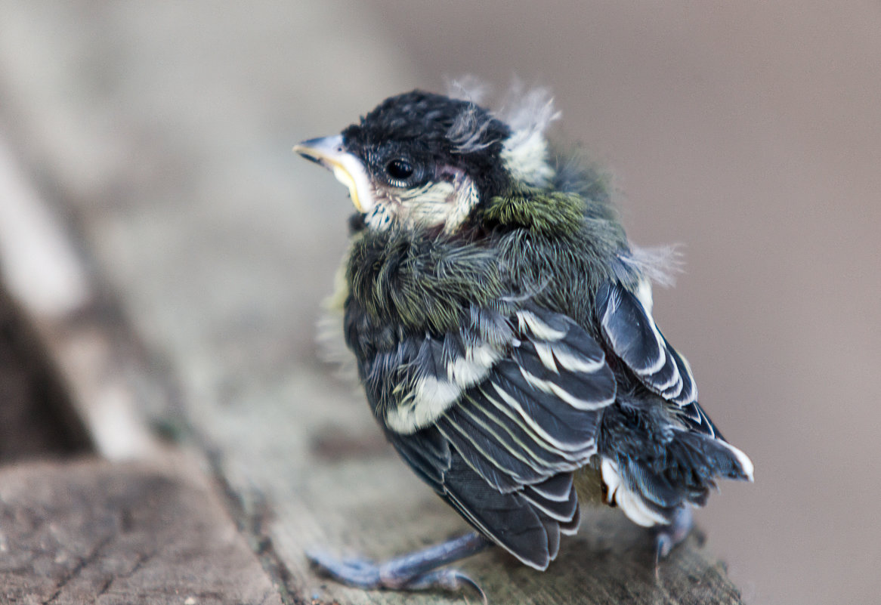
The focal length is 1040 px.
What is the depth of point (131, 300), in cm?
21.6
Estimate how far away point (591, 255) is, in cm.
15.8
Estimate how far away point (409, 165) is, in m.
0.169
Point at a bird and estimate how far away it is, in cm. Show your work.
Pixel: (509, 336)
Endpoints: (403, 94), (657, 555)
Size in the image = √((657 − 403)² + (555 − 94)²) = 526 px
Physical size ≈ 8.0 cm
Depth = focal length × physical size / size in the image = 1040 × 8.0 / 526 = 15.8 cm
